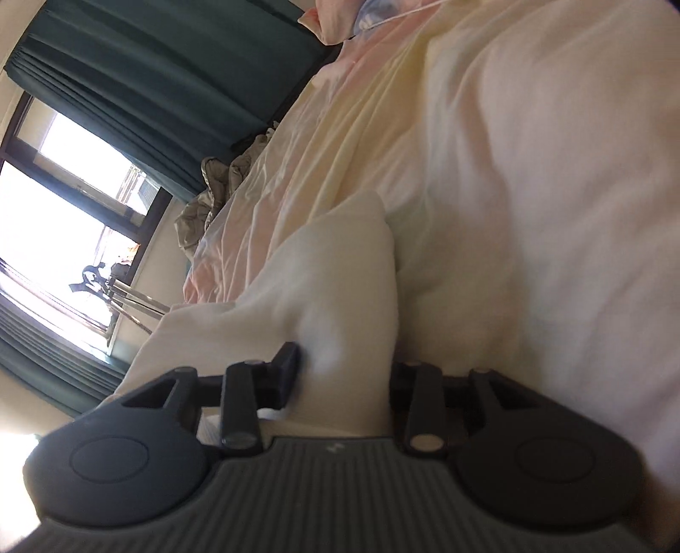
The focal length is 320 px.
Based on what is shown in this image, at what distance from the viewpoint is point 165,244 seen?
5.352 ft

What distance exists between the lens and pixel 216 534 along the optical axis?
34 millimetres

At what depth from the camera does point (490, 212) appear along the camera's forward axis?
0.386 ft

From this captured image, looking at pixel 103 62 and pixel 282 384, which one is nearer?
pixel 282 384

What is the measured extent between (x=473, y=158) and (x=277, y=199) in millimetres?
344

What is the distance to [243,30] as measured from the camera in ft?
4.18

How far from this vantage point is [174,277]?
1.69 m

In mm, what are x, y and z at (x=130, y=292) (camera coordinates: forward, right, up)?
(1295, -973, -84)

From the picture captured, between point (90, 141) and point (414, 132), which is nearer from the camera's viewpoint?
point (414, 132)

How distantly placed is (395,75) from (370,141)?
0.07 meters

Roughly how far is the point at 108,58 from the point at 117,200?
2.843ft

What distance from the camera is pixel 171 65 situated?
1.21 metres

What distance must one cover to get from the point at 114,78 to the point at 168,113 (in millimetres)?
420

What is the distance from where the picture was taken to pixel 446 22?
0.22 metres

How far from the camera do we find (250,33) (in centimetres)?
129.4

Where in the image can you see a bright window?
(64, 192)

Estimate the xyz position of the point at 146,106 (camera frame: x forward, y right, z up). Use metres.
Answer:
(1.256, -0.967, 0.867)

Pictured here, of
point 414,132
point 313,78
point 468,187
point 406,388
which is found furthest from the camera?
point 313,78
